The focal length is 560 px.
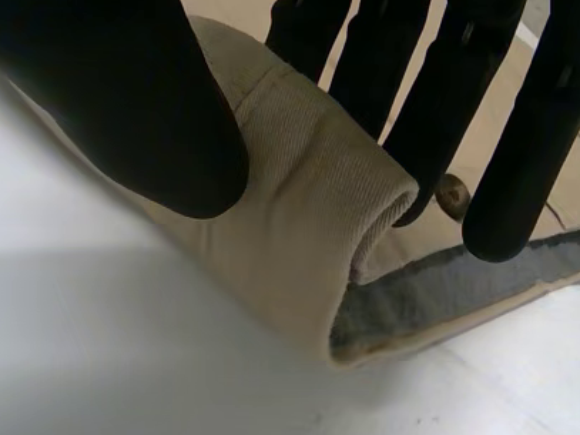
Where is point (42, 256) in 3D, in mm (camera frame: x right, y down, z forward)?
(-70, 11, 161)

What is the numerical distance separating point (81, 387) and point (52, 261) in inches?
1.50

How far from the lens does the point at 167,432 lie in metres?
0.15

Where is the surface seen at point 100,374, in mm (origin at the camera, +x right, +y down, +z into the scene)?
(-50, 41, 148)

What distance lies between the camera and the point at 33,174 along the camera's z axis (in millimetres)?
176

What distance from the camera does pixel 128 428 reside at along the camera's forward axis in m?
0.14

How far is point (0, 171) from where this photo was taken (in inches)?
6.77

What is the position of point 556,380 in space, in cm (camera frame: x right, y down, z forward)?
(11.3, 6.9, 22.8)

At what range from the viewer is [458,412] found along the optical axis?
195mm

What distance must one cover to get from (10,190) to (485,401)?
176mm

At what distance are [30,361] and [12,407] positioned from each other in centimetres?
1.2

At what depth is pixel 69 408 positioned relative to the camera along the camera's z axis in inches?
5.51

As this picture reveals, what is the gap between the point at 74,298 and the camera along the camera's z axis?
0.517ft

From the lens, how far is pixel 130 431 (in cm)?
14.2

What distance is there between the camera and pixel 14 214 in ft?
0.54
